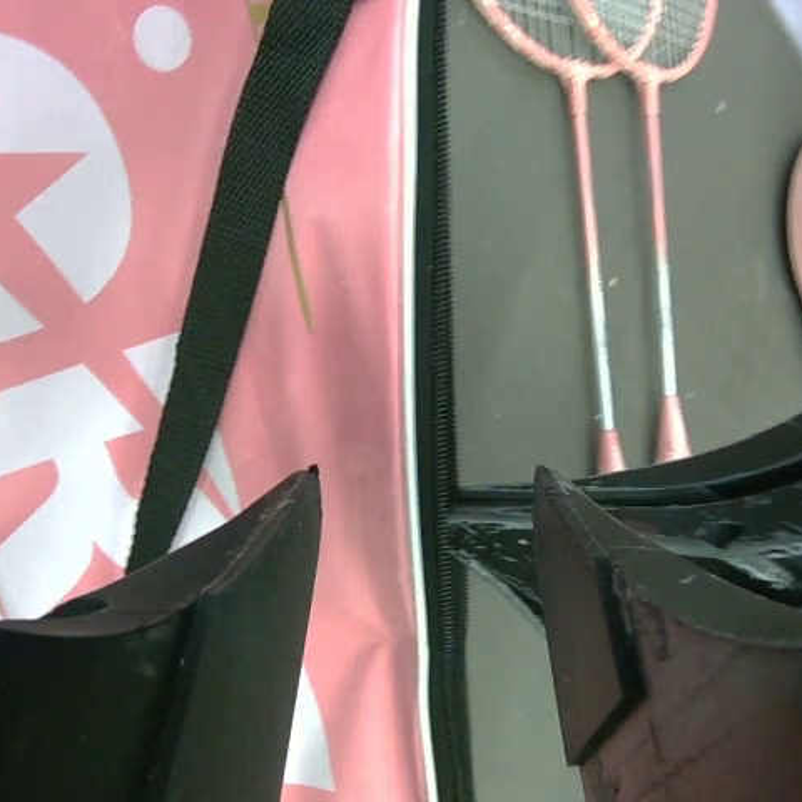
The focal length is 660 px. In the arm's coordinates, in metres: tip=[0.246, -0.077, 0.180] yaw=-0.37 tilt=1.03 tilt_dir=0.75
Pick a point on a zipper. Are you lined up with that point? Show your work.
Zipper: pixel (435, 421)
Going straight down, the gripper lands at: (293, 464)
Gap right in the picture ~ 0.022 m
Gap up in the picture ~ 0.014 m
Picture right, in the arm's axes = (cos(yaw), sin(yaw)) = (cos(-0.37), sin(-0.37)) = (0.932, -0.362)
Picture up, in the arm's axes = (-sin(yaw), cos(yaw)) = (0.362, 0.932)
Move = gap right * picture right + gap up * picture up = 0.022 * (0.932, -0.362) + 0.014 * (0.362, 0.932) = (0.026, 0.005) m
Target = tip + move = (0.246, -0.077) + (0.026, 0.005) = (0.272, -0.072) m
Distance to move = sqrt(0.026**2 + 0.005**2) = 0.026 m
Lined up (within 0.02 m)? 0.026 >= 0.02, so no
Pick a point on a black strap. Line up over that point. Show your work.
Black strap: pixel (301, 34)
Going straight down, the gripper lands at: (293, 464)
Gap right in the picture ~ -0.013 m
Gap up in the picture ~ 0.118 m
Picture right, in the arm's axes = (cos(yaw), sin(yaw)) = (cos(-0.37), sin(-0.37)) = (0.932, -0.362)
Picture up, in the arm's axes = (-sin(yaw), cos(yaw)) = (0.362, 0.932)
Move = gap right * picture right + gap up * picture up = -0.013 * (0.932, -0.362) + 0.118 * (0.362, 0.932) = (0.031, 0.115) m
Target = tip + move = (0.246, -0.077) + (0.031, 0.115) = (0.277, 0.038) m
Distance to move = sqrt(0.031**2 + 0.115**2) = 0.119 m
Lined up already (within 0.02 m)? 0.119 >= 0.02, so no
